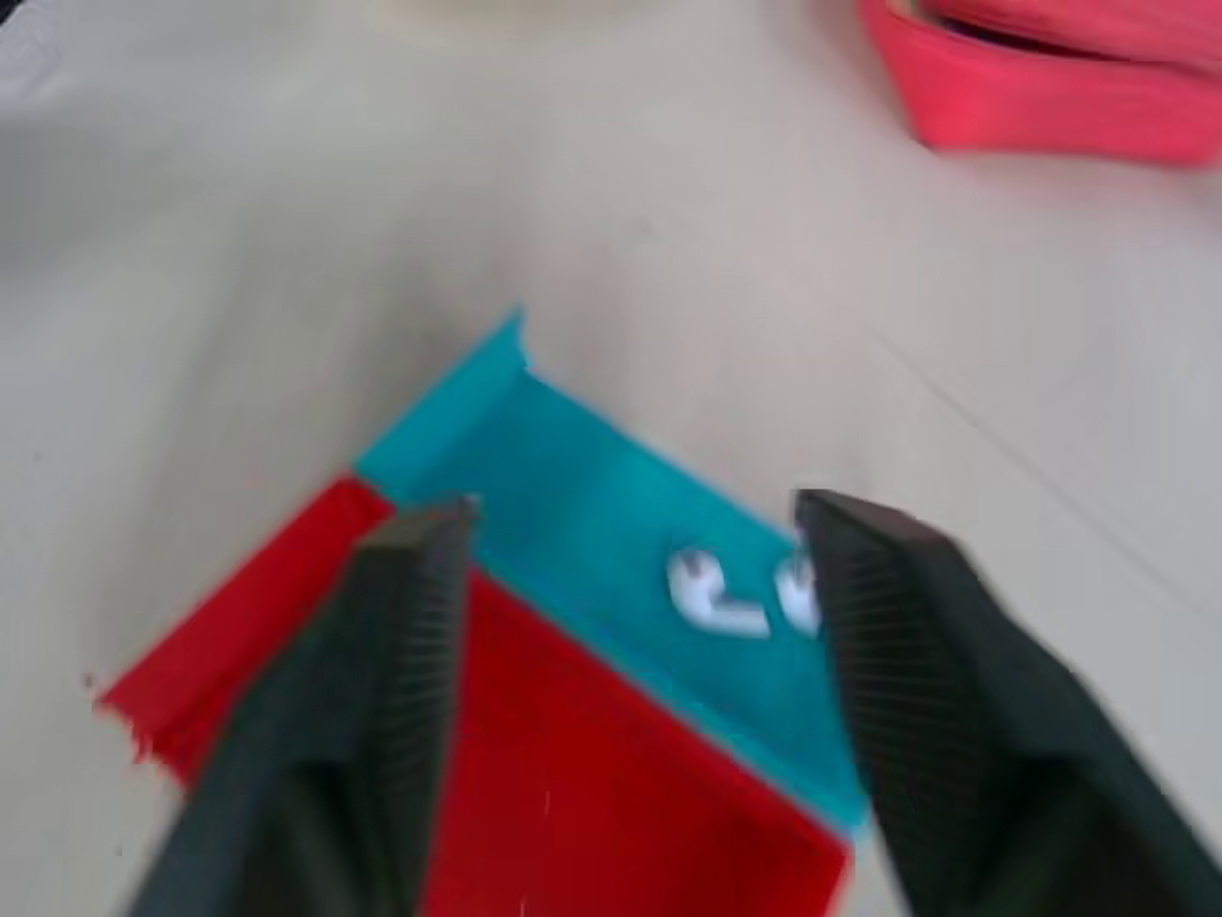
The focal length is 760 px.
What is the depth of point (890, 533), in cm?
7.8
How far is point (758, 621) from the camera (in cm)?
21.1
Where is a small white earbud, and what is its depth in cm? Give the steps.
Pixel: (694, 572)
Endpoints: (672, 558), (747, 637)
Size in the image = sqrt((747 - 672)**2 + (637 - 558)**2) = 109 px
True size ~ 3.1 cm
Distance from the camera = focal length * true size / size in the image = 760 * 3.1 / 109 = 21.6 cm
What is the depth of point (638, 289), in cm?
29.9
